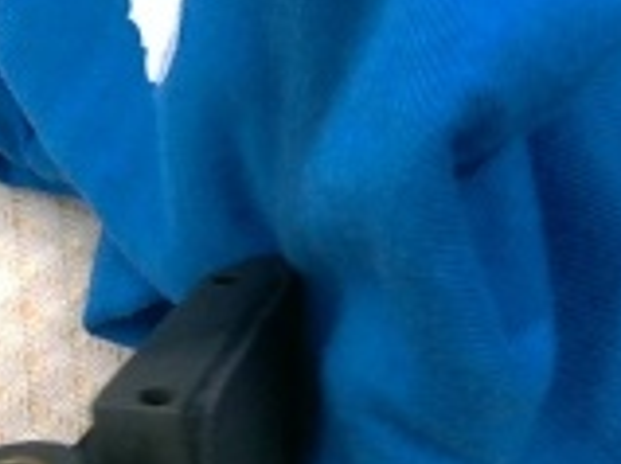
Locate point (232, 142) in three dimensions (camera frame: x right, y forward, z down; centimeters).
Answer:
(-0.7, 9.0, -0.9)

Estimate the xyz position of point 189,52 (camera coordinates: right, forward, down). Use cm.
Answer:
(-1.1, 8.8, -1.7)

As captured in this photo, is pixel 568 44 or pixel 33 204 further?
pixel 33 204

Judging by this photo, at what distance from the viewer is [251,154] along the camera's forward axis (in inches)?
3.51

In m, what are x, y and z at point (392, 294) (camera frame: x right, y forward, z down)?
(0.007, 0.069, 0.005)

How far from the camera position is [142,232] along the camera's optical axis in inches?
4.09

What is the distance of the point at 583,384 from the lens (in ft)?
0.264

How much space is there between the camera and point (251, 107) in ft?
0.282

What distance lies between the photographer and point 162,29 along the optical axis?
93 millimetres

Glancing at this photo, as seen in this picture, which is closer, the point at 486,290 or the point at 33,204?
the point at 486,290

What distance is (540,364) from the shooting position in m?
0.070

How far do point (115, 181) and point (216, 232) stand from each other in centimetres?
1.6

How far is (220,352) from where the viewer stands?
0.251ft

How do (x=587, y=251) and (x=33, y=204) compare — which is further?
(x=33, y=204)

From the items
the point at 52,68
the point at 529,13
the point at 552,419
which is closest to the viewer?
the point at 529,13

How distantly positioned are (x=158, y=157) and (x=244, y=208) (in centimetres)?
1.3

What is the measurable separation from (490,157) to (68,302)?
8.2cm

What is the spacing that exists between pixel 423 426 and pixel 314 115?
29 mm

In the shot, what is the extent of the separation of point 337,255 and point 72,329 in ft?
0.223

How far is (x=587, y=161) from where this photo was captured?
76 mm

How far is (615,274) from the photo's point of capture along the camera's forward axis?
0.253 ft

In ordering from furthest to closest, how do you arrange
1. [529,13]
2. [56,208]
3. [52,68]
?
1. [56,208]
2. [52,68]
3. [529,13]
